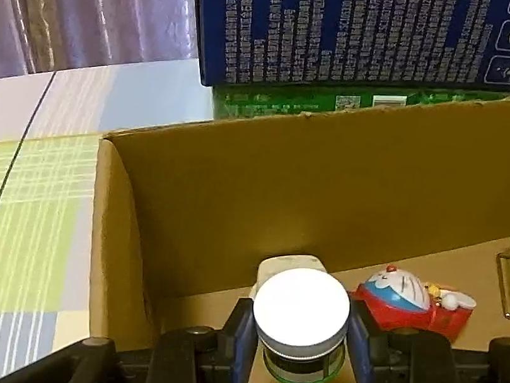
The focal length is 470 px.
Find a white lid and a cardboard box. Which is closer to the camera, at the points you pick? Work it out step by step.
White lid: at (299, 308), depth ≈ 14.1 cm
Cardboard box: at (292, 1), depth ≈ 23.2 cm
Comparison: 14.1 < 23.2
Closer: white lid
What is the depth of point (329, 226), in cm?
25.9
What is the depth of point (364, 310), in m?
0.136
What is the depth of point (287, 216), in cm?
24.3
